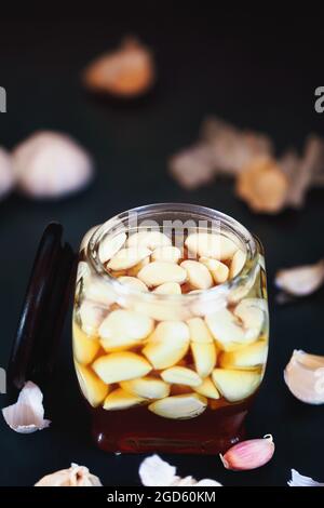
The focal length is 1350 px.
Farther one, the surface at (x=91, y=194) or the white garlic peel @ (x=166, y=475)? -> surface at (x=91, y=194)
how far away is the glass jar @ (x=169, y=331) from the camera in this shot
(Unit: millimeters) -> 521
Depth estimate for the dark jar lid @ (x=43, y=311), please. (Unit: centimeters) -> 56.1
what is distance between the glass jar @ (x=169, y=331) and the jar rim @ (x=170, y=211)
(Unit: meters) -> 0.076
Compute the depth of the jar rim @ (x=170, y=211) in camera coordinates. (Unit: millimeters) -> 580
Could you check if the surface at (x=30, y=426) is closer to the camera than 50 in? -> yes
